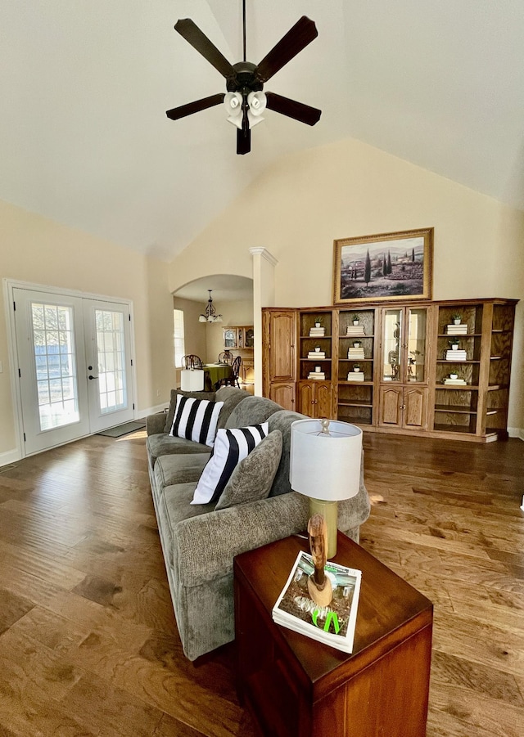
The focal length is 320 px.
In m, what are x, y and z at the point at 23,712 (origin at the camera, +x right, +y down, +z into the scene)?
(-0.92, 1.32, 1.22)

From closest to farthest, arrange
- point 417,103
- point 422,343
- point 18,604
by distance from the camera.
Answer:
point 18,604 → point 417,103 → point 422,343

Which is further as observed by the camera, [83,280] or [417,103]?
[83,280]

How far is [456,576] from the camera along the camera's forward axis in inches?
74.4

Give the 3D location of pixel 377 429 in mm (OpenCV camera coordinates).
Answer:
(1786, 947, 4898)

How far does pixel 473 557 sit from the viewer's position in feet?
6.70

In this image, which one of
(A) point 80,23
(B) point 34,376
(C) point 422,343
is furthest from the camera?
(C) point 422,343

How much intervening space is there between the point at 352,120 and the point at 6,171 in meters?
4.32

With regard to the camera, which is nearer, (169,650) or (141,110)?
(169,650)

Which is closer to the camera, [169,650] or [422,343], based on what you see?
[169,650]

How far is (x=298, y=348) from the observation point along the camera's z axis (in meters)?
5.29

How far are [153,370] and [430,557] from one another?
522cm

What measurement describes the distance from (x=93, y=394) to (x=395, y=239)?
513 centimetres

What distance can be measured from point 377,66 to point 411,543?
4.29m

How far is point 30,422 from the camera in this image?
3.91 meters

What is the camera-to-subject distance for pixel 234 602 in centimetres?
124

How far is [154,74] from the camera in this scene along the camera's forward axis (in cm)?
309

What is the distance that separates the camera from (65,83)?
9.18 feet

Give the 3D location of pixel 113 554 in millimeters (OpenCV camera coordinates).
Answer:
(-980, 1226, 2096)

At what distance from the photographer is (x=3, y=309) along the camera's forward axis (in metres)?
3.60

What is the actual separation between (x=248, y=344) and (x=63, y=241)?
5706mm

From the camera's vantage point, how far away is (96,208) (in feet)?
14.0

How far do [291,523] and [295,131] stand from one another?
526cm
